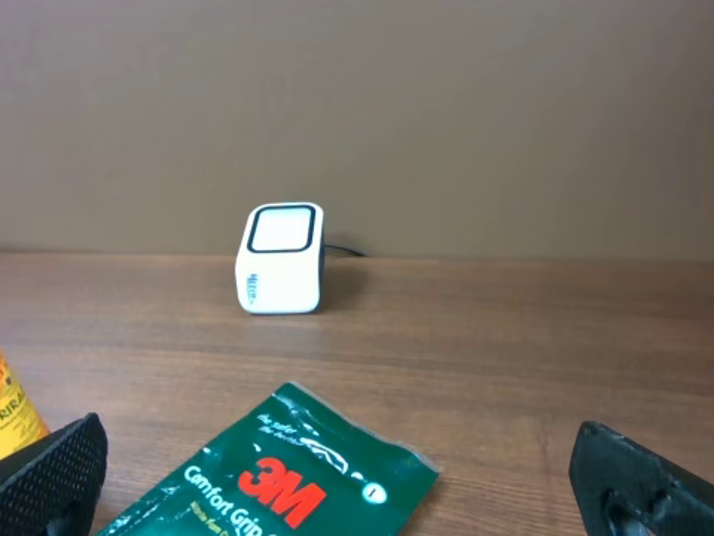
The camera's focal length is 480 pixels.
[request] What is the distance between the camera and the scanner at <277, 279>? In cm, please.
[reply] 50.2 cm
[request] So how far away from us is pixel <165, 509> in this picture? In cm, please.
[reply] 27.7 cm
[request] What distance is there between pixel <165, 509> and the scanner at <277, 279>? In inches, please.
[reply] 10.3 in
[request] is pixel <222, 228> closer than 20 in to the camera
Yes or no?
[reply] no
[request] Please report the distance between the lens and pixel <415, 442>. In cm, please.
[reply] 34.5 cm
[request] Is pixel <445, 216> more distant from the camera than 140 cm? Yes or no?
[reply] no
